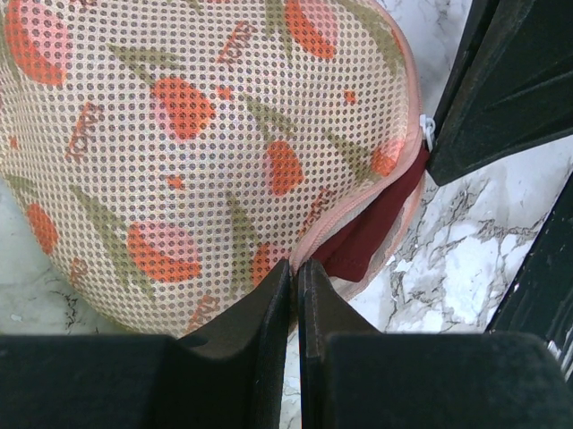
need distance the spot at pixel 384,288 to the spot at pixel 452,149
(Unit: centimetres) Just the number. 10.1
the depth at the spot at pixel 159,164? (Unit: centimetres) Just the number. 14.5
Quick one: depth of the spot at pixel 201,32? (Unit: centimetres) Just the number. 15.0
